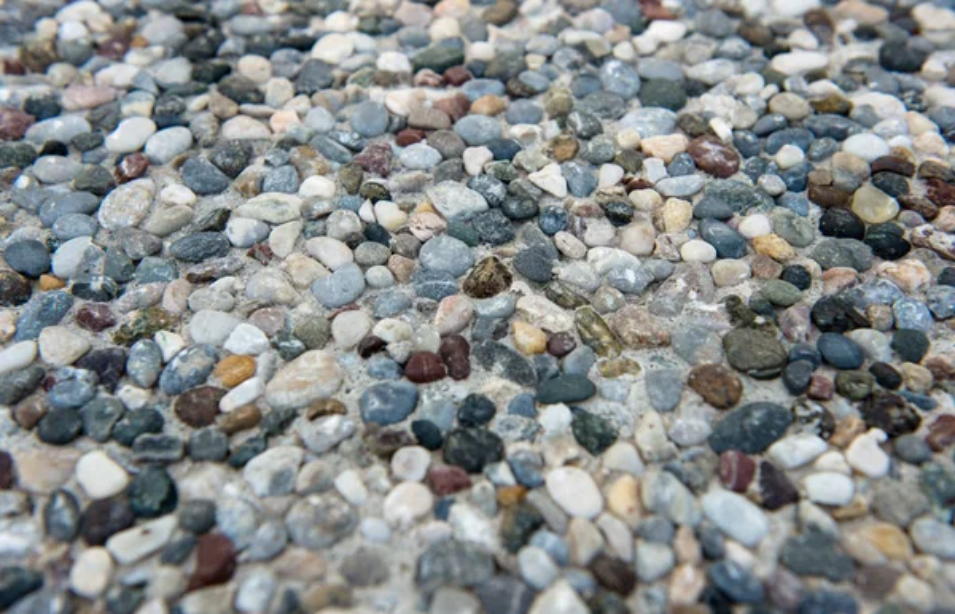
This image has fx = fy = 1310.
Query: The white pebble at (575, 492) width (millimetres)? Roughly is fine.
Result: 9
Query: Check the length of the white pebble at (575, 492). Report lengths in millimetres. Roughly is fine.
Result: 14
